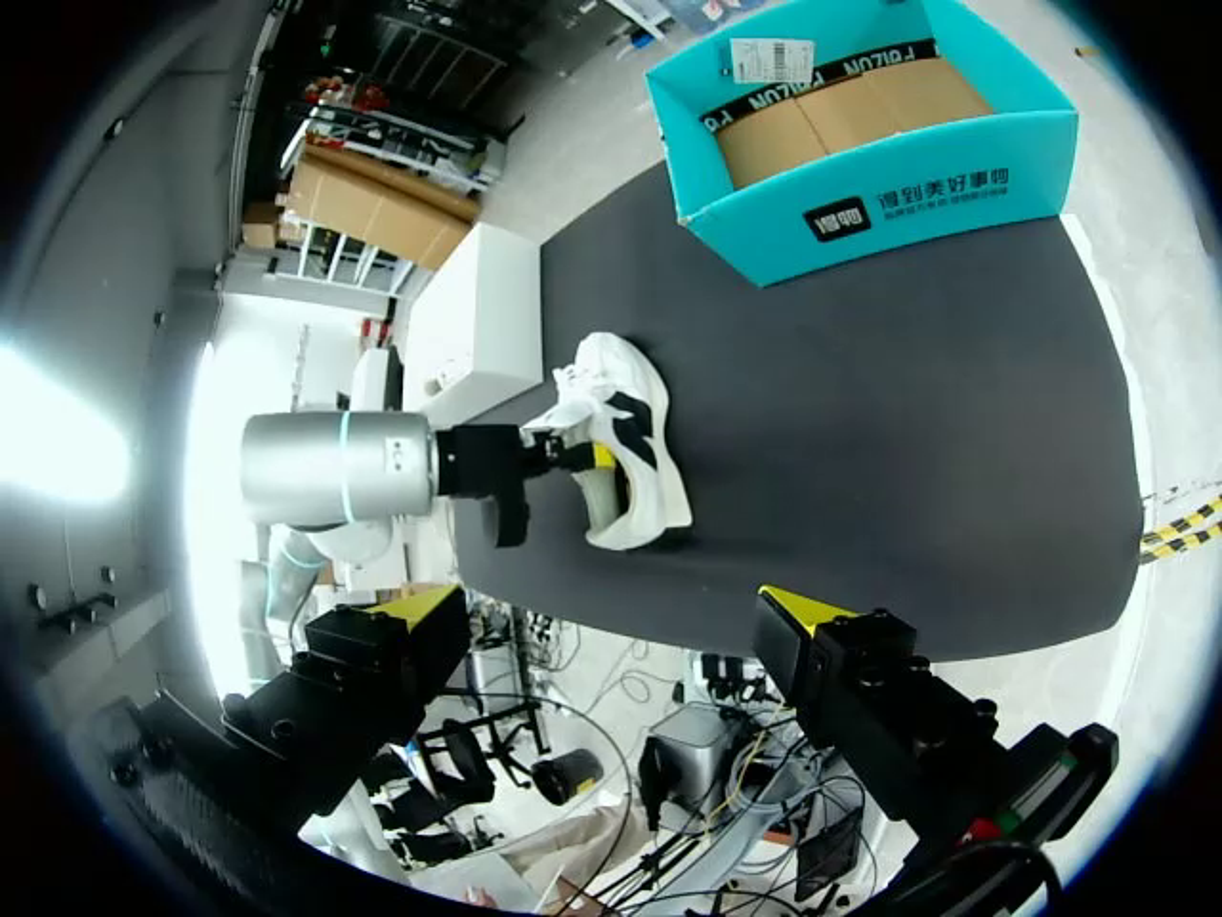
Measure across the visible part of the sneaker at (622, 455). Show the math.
Physical size ≈ 22.7 cm
Edges: (572, 365), (664, 531)
Apparent size = √((664 − 572)² + (531 − 365)²) = 190 px
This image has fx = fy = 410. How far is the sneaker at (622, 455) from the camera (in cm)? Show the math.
Depth = focal length × physical size ÷ apparent size = 410 × 22.7 ÷ 190 = 49.0 cm
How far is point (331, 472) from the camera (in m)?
0.27
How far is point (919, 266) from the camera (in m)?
0.28
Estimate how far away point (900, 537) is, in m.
0.30
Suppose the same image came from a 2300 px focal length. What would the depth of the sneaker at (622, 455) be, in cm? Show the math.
Depth = focal length × physical size ÷ apparent size = 2300 × 22.7 ÷ 190 = 274.8 cm
